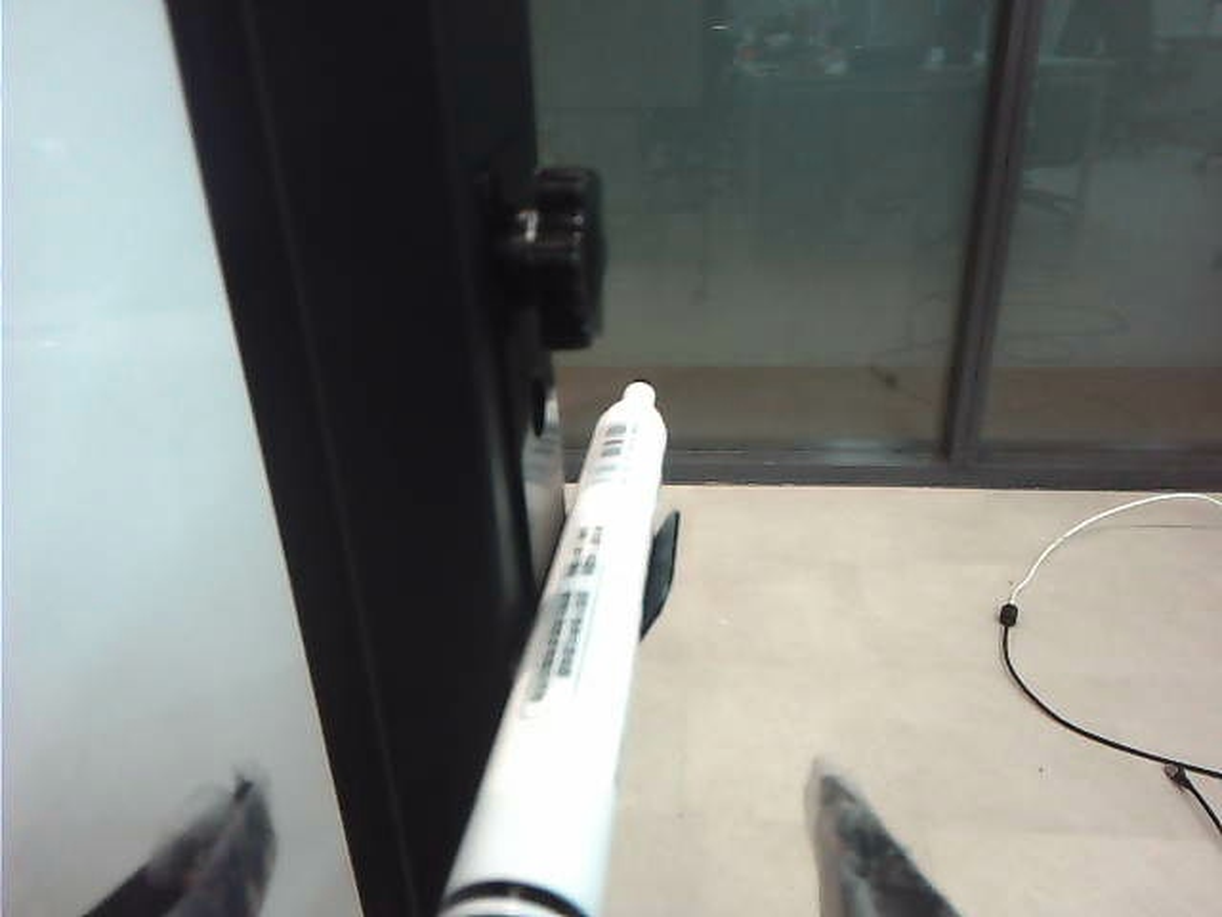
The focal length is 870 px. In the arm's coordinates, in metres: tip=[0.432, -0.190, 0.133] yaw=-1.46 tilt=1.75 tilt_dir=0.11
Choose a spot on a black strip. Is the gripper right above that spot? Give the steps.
Black strip: at (485, 889)
Going straight down, the gripper lands at: (540, 794)
Error right in the picture ~ -0.003 m
Error up in the picture ~ -0.016 m
Picture right, in the arm's axes = (cos(yaw), sin(yaw)) = (cos(-1.46), sin(-1.46)) = (0.111, -0.994)
Picture up, in the arm's axes = (-sin(yaw), cos(yaw)) = (0.994, 0.111)
Move = error right * picture right + error up * picture up = -0.003 * (0.111, -0.994) + (-0.016) * (0.994, 0.111) = (-0.016, 0.001) m
Target = tip + move = (0.432, -0.190) + (-0.016, 0.001) = (0.416, -0.189) m
Length of the move = sqrt((-0.016)**2 + 0.001**2) = 0.016 m
Lined up (within 0.02 m)? 0.016 < 0.02, so yes
